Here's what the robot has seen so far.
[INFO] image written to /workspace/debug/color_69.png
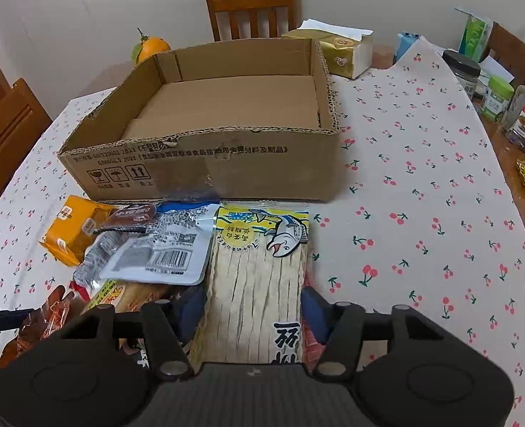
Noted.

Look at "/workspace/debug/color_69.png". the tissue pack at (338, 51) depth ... 34.0 cm
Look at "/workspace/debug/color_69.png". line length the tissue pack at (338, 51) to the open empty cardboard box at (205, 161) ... 29.7 cm
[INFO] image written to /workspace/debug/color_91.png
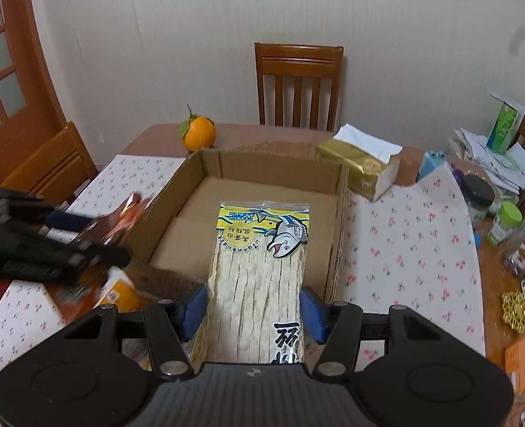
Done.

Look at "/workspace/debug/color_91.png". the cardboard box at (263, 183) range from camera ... 46.7 cm
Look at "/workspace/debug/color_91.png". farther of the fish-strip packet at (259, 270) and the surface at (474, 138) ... the surface at (474, 138)
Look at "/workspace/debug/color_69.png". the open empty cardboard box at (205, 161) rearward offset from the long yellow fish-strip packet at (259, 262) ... 3.3 cm
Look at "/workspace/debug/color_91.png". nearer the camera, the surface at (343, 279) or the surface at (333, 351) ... the surface at (333, 351)
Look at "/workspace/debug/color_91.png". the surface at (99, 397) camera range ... 3.8 cm
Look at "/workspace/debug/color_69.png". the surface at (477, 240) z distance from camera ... 19.5 cm
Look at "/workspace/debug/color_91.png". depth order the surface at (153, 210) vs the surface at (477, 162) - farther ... the surface at (477, 162)
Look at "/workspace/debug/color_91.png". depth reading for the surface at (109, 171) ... 56.0 cm
